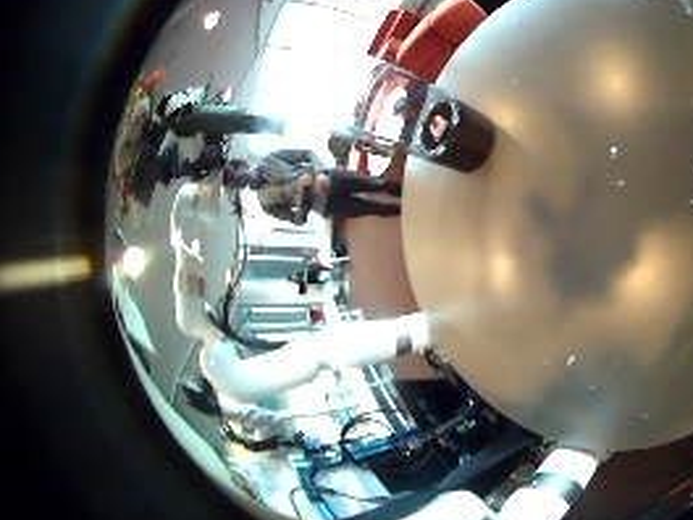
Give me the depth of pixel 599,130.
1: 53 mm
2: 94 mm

1

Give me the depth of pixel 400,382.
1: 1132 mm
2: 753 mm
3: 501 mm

3

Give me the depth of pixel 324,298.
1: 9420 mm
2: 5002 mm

2

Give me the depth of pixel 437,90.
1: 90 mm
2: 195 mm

2

